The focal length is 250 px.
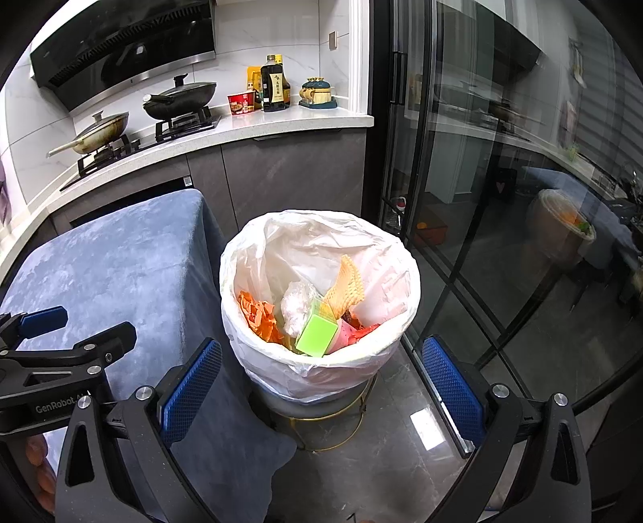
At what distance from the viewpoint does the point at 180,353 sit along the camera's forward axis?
0.713 feet

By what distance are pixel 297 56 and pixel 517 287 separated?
137.5 centimetres

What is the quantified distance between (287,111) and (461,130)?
0.699 metres

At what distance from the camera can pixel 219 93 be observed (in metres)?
0.945

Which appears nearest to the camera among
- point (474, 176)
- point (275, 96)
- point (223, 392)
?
point (223, 392)

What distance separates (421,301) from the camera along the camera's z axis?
84.9 cm

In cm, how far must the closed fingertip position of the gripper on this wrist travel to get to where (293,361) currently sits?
10.7

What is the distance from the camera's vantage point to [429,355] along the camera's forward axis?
10.1 cm

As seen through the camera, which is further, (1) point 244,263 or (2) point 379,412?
(2) point 379,412

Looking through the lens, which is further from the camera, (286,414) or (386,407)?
(386,407)

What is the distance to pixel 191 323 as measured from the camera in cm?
27.0

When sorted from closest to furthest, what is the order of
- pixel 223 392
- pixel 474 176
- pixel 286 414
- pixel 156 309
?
1. pixel 156 309
2. pixel 223 392
3. pixel 286 414
4. pixel 474 176

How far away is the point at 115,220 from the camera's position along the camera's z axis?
0.411 meters

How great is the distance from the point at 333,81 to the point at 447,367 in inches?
48.63

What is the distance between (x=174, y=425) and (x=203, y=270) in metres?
0.352

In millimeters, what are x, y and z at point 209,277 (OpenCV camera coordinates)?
(-202, 12, 411)

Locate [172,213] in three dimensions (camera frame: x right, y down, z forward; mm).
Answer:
(-291, -111, 408)

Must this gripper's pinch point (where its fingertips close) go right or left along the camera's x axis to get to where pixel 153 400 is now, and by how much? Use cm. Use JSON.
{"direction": "left", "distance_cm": 5.7}

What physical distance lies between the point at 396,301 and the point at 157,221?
0.443 m

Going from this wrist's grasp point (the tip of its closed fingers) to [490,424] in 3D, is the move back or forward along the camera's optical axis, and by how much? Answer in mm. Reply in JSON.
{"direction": "back", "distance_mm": 76}

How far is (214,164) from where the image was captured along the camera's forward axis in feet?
2.328

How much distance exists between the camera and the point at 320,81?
0.841 m

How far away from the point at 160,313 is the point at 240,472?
0.230 metres

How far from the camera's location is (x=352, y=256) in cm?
41.2

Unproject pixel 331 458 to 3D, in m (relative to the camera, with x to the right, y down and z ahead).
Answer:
(0.029, 0.647, 0.680)

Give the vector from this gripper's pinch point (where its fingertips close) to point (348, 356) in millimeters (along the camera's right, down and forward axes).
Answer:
(23, 45, 97)
